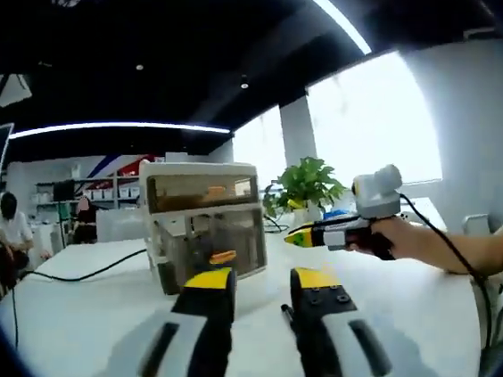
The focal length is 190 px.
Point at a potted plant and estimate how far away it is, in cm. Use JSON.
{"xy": [309, 185], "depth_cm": 91.2}
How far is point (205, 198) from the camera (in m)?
0.319
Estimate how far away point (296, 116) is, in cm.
286.7
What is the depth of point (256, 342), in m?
0.155
